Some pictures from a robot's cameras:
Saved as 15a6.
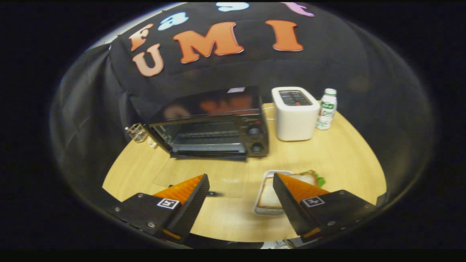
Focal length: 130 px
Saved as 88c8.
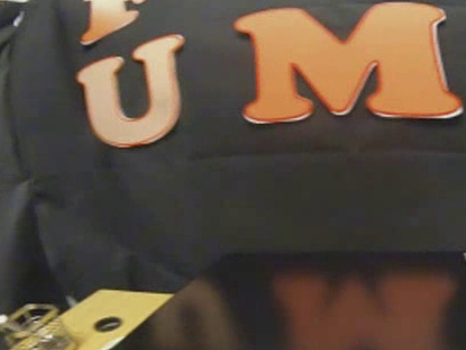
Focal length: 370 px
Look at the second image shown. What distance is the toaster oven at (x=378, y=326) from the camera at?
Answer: 207 mm
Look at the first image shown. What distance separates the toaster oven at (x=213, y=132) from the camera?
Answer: 487 mm
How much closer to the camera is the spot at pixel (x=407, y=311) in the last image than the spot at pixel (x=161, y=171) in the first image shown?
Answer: 230 mm
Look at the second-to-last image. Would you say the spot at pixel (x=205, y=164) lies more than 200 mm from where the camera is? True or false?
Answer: true
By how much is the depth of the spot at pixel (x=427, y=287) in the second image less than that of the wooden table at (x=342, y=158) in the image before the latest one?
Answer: 41 mm
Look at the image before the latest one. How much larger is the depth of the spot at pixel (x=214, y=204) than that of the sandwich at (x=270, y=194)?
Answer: 58 mm
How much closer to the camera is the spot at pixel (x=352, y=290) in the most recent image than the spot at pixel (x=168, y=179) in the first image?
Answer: 141 mm
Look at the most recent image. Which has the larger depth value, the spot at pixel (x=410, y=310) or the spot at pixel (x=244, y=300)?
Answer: the spot at pixel (x=244, y=300)
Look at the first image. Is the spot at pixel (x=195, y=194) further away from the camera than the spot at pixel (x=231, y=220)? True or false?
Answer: false
